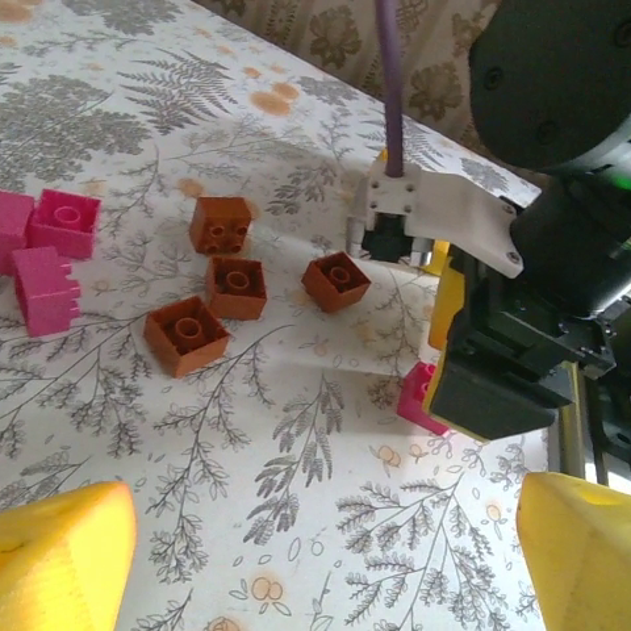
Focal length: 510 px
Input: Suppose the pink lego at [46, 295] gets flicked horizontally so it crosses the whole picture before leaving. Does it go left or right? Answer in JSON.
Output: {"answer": "right"}
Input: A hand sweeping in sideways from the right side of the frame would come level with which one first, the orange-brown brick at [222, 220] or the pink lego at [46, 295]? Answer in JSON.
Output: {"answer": "the orange-brown brick"}
